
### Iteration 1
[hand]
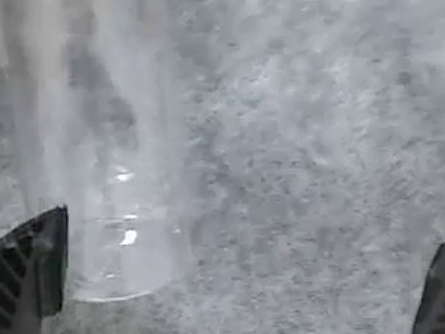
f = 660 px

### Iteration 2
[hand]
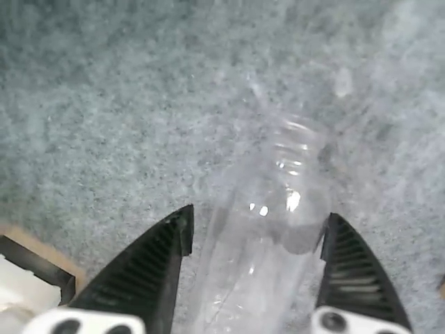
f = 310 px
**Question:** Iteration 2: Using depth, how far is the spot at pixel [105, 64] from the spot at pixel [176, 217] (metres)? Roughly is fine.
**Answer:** About 0.06 metres apart.

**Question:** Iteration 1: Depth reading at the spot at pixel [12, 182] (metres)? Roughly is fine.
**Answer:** 0.18 metres from the camera.

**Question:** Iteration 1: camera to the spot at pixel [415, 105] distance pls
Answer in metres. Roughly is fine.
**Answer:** The spot at pixel [415, 105] sits about 0.19 metres away.

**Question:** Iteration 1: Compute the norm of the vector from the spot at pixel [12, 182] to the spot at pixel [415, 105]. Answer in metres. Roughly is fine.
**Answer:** My estimate is 0.11 metres.

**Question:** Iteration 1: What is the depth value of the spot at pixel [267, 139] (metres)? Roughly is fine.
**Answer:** 0.19 metres from the camera.

